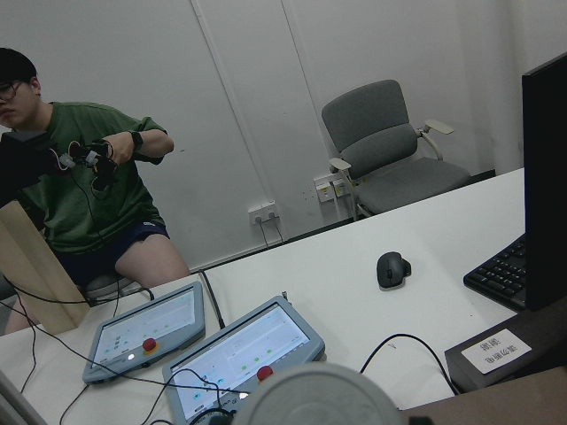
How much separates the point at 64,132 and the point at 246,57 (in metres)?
1.053

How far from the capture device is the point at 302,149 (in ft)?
7.690

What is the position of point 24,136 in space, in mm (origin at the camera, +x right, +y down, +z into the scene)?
(-636, -182, 999)

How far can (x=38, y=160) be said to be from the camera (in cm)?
100.8

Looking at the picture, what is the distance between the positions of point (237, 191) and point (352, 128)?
0.767m

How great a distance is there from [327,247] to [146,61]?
156.1 cm

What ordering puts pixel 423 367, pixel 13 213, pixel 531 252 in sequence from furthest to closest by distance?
pixel 13 213
pixel 423 367
pixel 531 252

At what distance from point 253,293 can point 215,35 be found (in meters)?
1.532

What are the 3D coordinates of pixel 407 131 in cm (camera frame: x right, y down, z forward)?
(64.3, -41.5, 213.4)

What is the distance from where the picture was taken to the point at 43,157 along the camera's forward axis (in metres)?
1.011

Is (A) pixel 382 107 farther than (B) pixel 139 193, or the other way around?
(A) pixel 382 107

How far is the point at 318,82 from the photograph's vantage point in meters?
2.199

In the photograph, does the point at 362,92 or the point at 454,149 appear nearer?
the point at 362,92

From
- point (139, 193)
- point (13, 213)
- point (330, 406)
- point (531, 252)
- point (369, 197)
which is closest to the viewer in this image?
point (330, 406)

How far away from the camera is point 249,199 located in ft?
8.048

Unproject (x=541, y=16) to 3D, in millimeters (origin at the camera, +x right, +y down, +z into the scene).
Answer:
(1038, -787, 1643)

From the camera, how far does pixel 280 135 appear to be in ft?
7.563

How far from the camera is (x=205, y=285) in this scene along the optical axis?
1.125m

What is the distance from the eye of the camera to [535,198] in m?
0.452

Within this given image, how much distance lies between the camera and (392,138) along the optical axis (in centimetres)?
213.3

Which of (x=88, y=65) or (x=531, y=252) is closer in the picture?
(x=531, y=252)

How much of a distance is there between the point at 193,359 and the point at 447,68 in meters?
2.040

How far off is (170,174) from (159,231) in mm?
973
